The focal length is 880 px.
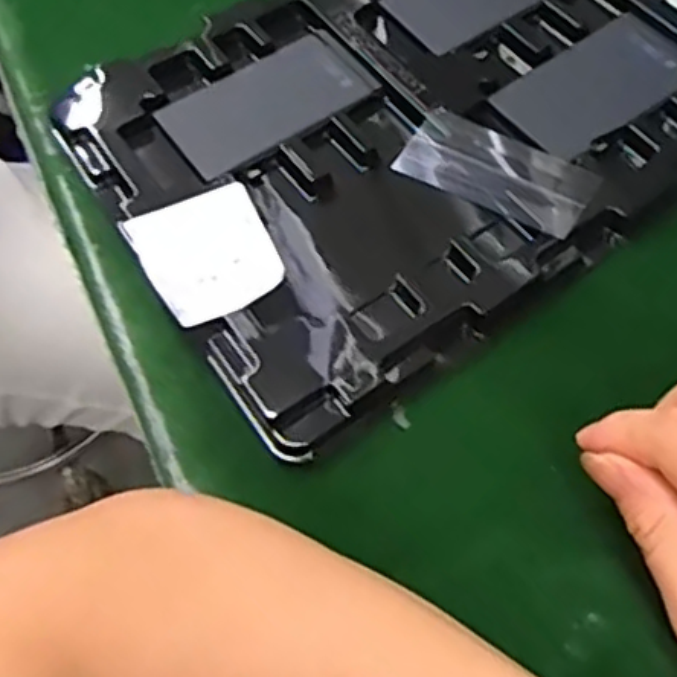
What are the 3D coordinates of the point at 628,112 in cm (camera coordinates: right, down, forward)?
(13.1, -10.2, 37.4)

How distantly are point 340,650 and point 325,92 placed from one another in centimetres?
24.8

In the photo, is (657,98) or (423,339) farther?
(657,98)

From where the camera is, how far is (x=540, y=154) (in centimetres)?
37.0

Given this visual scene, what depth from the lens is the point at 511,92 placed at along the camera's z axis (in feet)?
1.284

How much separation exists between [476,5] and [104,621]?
323mm

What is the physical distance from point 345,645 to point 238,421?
0.105 metres

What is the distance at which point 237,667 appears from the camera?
0.781 ft

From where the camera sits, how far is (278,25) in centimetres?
43.1

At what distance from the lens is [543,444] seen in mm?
314

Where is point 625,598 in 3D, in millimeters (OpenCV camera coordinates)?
(92, 82, 287)

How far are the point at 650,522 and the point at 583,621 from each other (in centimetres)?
4.5

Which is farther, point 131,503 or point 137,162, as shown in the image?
point 137,162

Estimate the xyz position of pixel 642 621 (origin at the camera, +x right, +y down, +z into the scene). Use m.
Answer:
(0.096, 0.088, 0.284)

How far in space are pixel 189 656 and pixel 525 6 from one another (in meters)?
0.327

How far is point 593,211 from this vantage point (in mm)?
349

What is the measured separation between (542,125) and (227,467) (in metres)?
0.198

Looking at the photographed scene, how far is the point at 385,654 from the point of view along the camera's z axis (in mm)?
246

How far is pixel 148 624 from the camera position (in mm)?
243

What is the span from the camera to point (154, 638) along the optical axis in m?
0.241

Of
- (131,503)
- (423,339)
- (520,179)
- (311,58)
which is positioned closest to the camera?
(131,503)

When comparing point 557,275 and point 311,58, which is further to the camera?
point 311,58

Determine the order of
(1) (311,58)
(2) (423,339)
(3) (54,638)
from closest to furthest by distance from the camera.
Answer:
(3) (54,638) < (2) (423,339) < (1) (311,58)
